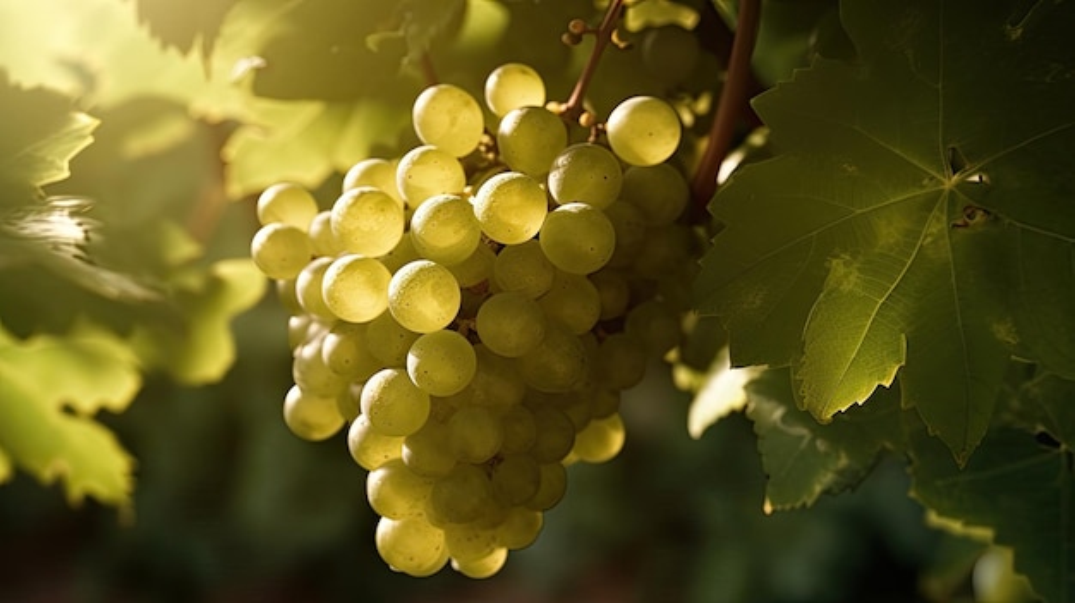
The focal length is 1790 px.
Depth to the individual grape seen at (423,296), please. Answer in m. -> 0.420 meters
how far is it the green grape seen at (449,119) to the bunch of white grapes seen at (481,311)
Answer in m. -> 0.054 meters
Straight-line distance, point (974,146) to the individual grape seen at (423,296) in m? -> 0.133 meters
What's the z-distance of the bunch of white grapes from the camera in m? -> 0.427 meters
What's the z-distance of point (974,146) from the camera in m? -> 0.415 meters
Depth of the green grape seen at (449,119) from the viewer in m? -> 0.450 meters
